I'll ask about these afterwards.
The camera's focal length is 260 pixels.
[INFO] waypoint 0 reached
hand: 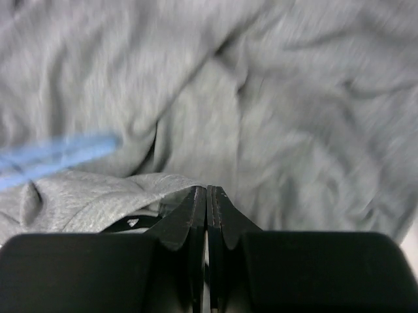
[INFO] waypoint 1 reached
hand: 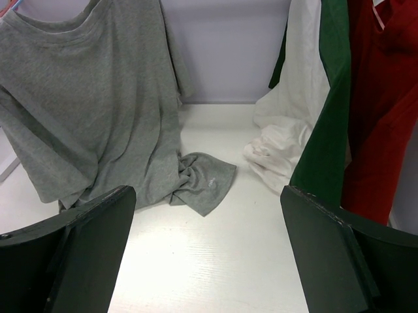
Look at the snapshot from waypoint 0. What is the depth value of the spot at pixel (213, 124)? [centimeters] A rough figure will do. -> Depth: 18 cm.
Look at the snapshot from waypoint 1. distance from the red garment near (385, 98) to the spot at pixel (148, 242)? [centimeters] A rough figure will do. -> roughly 48 cm
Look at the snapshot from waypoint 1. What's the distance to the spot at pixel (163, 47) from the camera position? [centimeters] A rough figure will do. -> I'd say 61 cm.
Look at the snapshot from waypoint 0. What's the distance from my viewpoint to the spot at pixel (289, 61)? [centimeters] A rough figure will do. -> 20 cm from the camera.
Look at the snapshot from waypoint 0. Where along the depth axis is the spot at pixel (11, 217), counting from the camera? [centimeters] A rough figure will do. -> The spot at pixel (11, 217) sits about 21 cm away.
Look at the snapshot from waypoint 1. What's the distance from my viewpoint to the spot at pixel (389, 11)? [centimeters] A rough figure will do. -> That's 36 cm.
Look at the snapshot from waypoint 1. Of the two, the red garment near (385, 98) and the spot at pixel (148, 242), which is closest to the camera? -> The red garment near (385, 98) is nearer the lens.
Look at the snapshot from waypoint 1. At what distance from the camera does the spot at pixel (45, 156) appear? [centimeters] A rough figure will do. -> The spot at pixel (45, 156) sits about 50 cm away.
